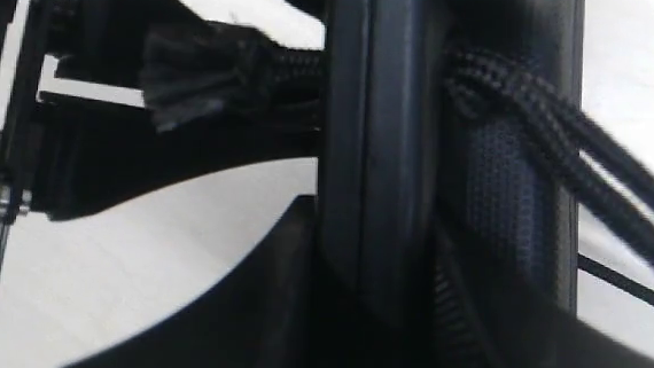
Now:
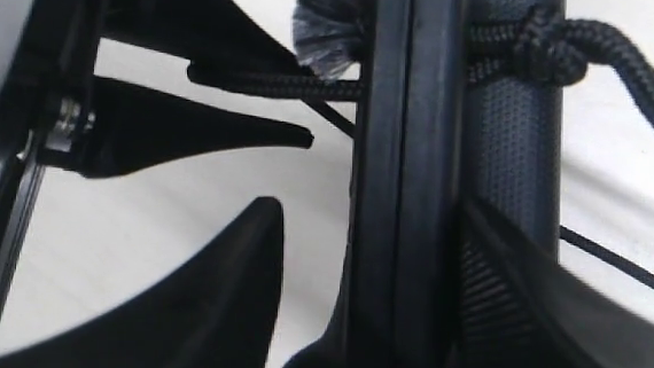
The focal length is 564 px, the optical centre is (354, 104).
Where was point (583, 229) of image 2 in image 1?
[608, 258]
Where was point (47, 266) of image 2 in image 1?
[50, 306]
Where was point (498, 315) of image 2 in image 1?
on the gripper
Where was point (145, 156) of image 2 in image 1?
moved
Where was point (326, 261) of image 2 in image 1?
hidden
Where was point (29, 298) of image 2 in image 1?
[33, 340]
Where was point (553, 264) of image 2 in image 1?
on the gripper
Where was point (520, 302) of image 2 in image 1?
on the gripper
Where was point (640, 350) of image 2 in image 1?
on the gripper
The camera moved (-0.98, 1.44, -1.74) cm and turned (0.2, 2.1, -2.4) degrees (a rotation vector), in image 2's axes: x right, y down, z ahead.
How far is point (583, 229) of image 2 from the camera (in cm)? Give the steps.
In image 1: (608, 258)
Lens distortion: small
Corrected for the turn = (608, 258) rotated by (-0.2, -2.1, 2.4) degrees = (577, 268)
Disparity in y = 268 - 229 = 39 px
Pixels from centre = 268 - 104 = 164 px
Depth = (focal length * move down - pixels from centre * move ahead) / disparity = (564 * 1.44 - 164 * (-1.74)) / 39 = (812.16 - (-285.36)) / 39 = 1097.52 / 39 = 28.1 cm
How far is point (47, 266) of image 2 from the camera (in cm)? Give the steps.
In image 1: (50, 306)
Lens distortion: small
Corrected for the turn = (50, 306) rotated by (-0.2, -2.1, 2.4) degrees = (14, 299)
Disparity in x = 14 - 47 = -33 px
Pixels from centre = 14 - 354 = -340 px
Depth = (focal length * move right - pixels from centre * move ahead) / disparity = (564 * (-0.98) - (-340) * (-1.74)) / (-33) = (-552.72 - 591.6) / (-33) = -1144.32 / (-33) = 34.7 cm
